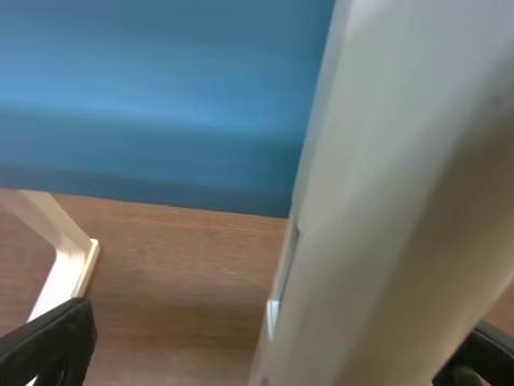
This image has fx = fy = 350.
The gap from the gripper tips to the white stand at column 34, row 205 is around 171 mm.
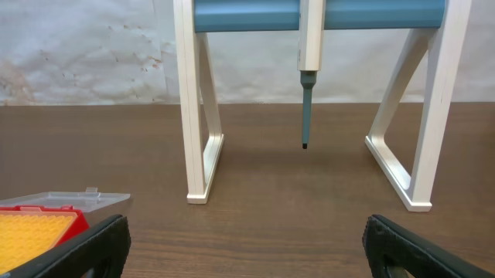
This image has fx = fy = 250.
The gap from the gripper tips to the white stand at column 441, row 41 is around 283 mm.
